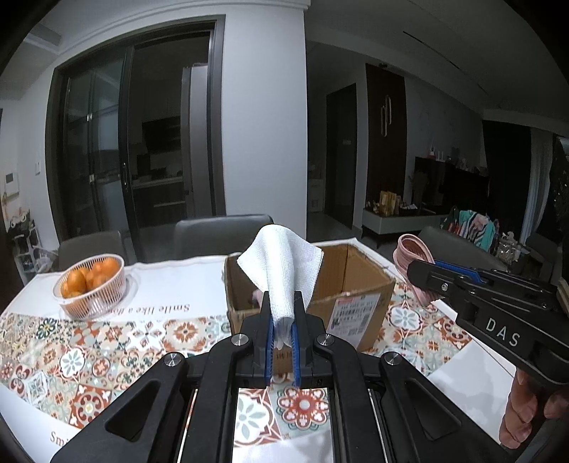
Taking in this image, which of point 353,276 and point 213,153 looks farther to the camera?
point 213,153

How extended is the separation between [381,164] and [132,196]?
2.663 meters

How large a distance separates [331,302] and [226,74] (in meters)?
1.501

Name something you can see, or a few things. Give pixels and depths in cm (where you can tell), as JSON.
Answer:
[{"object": "patterned tablecloth", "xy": [89, 353]}, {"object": "white folded cloth", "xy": [281, 264], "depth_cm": 11.2}, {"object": "open cardboard box", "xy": [356, 285]}]

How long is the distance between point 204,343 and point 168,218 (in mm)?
3238

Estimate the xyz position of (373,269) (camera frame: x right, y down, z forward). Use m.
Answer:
(0.148, 0.045, 0.331)

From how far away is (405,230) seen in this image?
2.383 metres

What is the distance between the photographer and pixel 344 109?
2.659 metres

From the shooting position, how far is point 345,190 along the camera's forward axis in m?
3.080

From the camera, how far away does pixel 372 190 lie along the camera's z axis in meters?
2.529

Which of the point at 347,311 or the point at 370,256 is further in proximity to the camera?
the point at 370,256

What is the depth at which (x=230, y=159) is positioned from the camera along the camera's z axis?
1335mm

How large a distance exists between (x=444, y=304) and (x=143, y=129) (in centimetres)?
396.9

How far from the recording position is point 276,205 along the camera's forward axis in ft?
5.043

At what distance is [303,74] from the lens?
120.6cm

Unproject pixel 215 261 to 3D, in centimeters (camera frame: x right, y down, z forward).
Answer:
(-20.6, 6.0, 65.9)

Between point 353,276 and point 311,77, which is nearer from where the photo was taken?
point 353,276

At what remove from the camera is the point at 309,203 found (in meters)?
3.697
